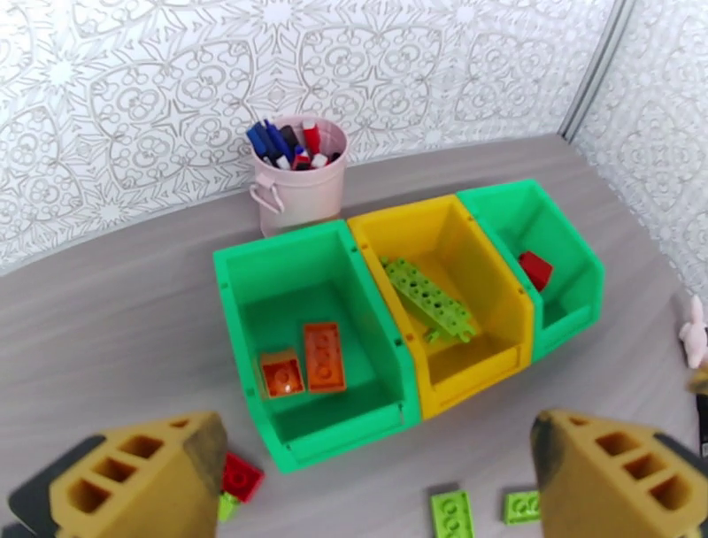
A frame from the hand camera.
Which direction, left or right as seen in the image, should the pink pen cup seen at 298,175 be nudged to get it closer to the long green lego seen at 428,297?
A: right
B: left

A

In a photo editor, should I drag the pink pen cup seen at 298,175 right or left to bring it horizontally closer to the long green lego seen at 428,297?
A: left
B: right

B

